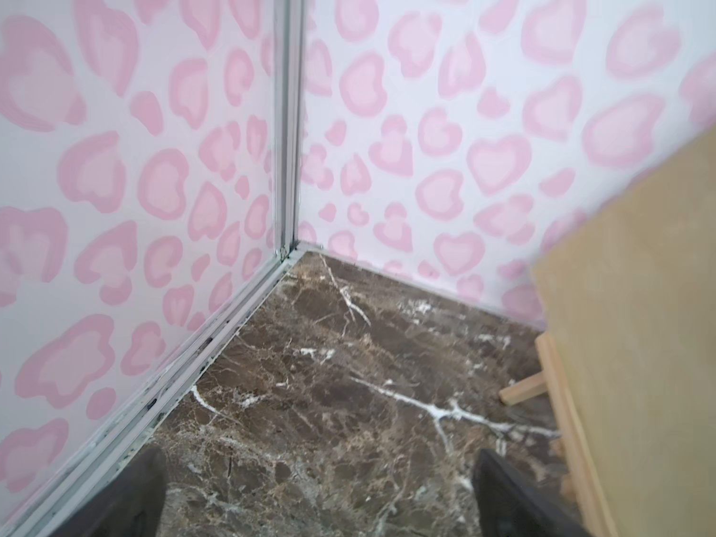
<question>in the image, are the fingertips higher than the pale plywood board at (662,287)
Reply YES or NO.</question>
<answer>NO</answer>
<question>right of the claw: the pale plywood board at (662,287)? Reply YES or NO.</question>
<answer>YES</answer>
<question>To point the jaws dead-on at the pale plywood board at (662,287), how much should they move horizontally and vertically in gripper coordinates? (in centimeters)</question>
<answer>27.9 centimeters to the right, 3.1 centimeters down</answer>
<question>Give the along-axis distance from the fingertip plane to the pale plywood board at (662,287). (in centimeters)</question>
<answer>16.7 centimeters</answer>
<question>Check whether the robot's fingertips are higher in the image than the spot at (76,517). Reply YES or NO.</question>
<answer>YES</answer>
